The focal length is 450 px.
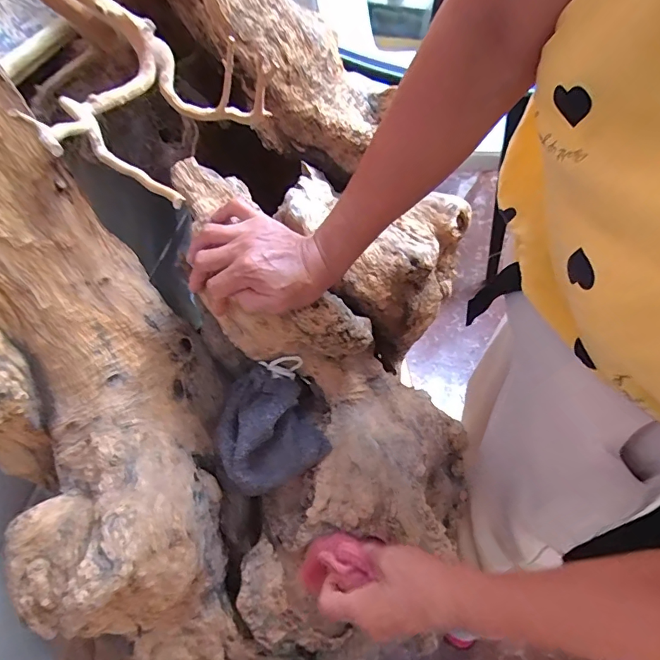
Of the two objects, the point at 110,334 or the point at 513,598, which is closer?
the point at 513,598

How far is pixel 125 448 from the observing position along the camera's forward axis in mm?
429

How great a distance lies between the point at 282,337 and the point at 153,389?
145mm

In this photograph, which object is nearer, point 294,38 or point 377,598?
point 377,598

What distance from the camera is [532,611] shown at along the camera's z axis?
1.028ft

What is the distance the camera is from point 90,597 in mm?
363

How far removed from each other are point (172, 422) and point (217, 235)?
8.24 inches

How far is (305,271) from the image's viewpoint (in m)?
0.398

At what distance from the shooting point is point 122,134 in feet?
1.830

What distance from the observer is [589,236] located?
0.834ft

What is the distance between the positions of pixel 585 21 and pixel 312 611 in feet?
1.907

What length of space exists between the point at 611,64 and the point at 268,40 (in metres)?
0.306

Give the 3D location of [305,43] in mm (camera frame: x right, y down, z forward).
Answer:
(-24, -277, 437)

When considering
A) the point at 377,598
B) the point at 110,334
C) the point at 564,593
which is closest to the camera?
the point at 564,593

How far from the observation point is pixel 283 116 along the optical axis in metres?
0.478

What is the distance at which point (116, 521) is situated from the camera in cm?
38.4

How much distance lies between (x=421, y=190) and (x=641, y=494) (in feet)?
1.014

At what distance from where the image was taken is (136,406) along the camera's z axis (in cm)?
45.2

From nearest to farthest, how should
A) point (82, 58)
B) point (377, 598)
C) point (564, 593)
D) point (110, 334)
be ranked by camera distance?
point (564, 593) → point (377, 598) → point (110, 334) → point (82, 58)

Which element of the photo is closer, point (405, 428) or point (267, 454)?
point (267, 454)

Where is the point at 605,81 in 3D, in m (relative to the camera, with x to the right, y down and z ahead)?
(0.143, -0.129, 0.234)

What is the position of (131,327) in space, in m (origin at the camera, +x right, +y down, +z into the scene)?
(-0.194, -0.002, 0.442)

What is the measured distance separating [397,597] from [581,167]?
1.079ft
